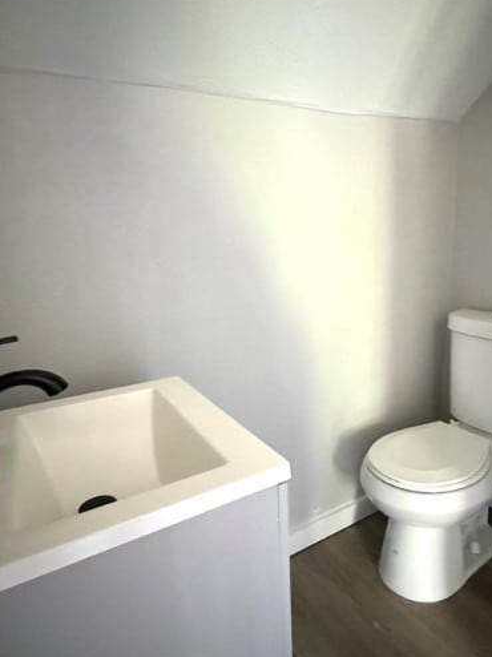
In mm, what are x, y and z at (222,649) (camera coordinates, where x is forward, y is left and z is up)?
(652, 32, -473)

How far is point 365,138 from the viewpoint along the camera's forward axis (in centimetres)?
148

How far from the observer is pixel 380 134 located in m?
1.51

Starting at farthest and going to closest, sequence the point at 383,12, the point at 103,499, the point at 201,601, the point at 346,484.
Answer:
the point at 346,484 → the point at 383,12 → the point at 103,499 → the point at 201,601

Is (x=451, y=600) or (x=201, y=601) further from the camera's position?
(x=451, y=600)

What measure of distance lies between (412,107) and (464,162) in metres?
0.34

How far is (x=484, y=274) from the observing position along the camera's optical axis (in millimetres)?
1662

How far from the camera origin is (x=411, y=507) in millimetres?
1246

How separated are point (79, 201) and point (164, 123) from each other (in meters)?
0.29

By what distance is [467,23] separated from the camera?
49.8 inches

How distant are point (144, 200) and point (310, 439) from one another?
972 millimetres

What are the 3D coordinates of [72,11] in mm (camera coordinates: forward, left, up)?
(955, 340, 632)

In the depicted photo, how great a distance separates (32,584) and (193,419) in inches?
14.9

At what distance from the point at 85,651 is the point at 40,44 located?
1095 mm

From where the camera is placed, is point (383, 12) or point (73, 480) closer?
point (73, 480)

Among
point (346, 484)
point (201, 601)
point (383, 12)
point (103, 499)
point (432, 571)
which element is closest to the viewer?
point (201, 601)

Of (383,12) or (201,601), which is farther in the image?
(383,12)

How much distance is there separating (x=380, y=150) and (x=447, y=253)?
0.52 m

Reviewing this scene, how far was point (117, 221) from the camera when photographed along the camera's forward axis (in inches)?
45.6

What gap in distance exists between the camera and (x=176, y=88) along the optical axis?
3.82 feet

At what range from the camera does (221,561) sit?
2.05 feet

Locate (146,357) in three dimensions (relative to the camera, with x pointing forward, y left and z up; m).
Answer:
(1.26, 0.26, -0.08)

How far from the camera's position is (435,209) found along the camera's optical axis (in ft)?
5.54
